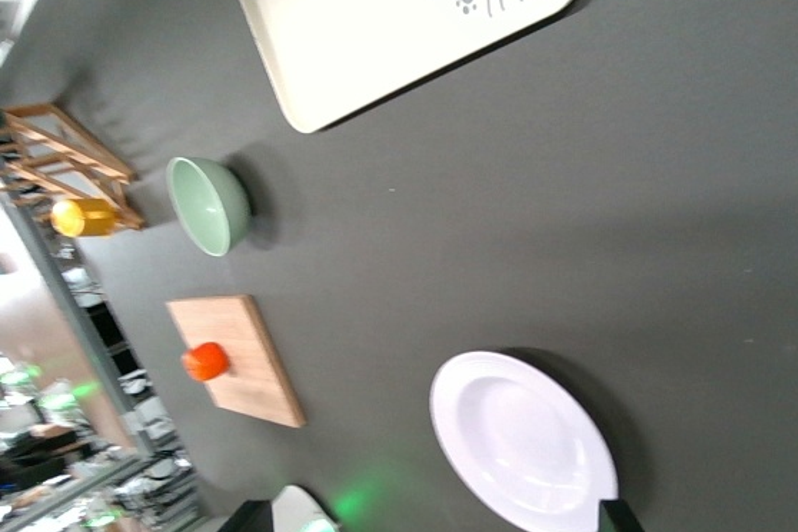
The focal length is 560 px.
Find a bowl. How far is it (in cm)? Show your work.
Position in the image: (208, 196)
Endpoints: (188, 157), (233, 247)
Span in the image = √((233 - 188)² + (247 - 157)²) = 101 px
Physical span ≈ 12.2 cm
Distance from the camera = focal length × physical span / span in the image = 560 × 12.2 / 101 = 67.6 cm
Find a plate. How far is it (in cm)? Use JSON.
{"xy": [519, 439], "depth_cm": 58.9}
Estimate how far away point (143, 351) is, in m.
1.390
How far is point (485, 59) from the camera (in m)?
0.433
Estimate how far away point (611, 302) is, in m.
0.453
